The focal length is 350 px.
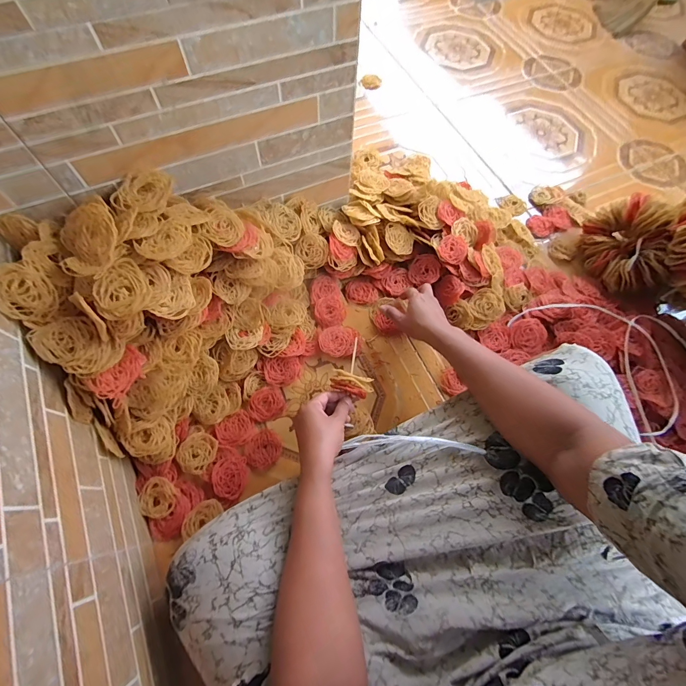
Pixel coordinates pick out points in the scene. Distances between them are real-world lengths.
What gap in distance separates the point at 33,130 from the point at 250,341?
0.344 meters

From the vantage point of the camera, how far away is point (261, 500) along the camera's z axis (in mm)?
452

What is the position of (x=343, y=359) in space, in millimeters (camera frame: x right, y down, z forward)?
(1, 30, 627)

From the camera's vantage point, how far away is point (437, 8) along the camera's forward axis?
3.753ft

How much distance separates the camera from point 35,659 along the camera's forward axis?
27.1cm

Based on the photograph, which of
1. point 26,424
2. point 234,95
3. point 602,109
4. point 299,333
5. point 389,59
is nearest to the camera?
point 26,424

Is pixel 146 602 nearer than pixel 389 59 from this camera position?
Yes

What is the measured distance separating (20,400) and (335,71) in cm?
53.4

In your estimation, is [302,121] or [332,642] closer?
[332,642]

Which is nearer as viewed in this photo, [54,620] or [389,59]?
[54,620]

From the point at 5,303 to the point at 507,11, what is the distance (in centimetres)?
157.5

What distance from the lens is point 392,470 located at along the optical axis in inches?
17.79

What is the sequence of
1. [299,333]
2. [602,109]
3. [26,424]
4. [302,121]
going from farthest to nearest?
1. [602,109]
2. [299,333]
3. [302,121]
4. [26,424]

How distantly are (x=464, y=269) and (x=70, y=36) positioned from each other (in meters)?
0.599

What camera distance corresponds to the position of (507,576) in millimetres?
384

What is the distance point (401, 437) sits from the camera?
17.80 inches

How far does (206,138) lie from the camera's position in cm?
46.0

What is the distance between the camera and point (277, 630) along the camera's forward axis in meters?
0.343

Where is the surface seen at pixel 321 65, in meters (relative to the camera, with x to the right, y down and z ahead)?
(-0.028, -0.352, 0.444)

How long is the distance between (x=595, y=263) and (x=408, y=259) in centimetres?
36.6

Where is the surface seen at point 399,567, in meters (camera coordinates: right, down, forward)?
(0.066, 0.260, 0.406)

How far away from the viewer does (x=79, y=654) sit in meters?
0.312

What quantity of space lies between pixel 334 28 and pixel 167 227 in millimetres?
308
